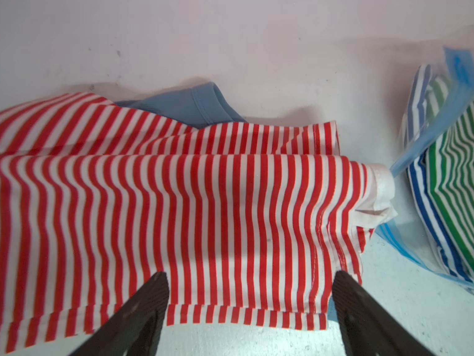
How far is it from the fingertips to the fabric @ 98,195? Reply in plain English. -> 13.3 centimeters away.
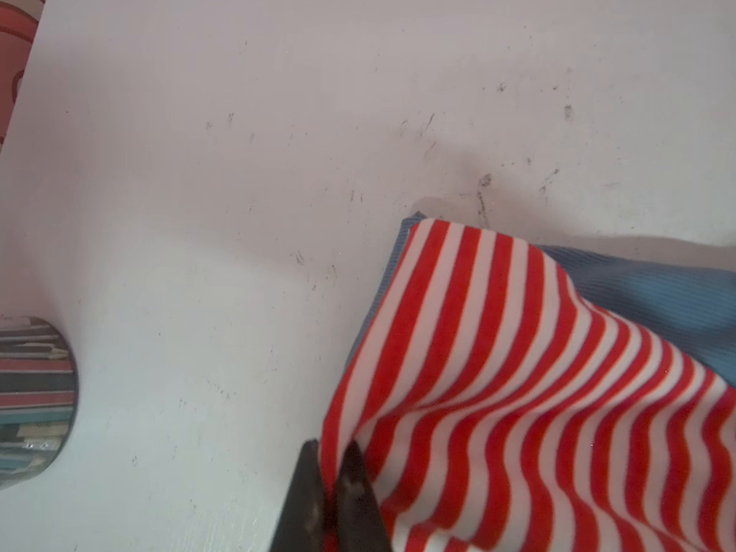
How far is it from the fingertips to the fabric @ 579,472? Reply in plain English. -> 8.8 centimeters away.
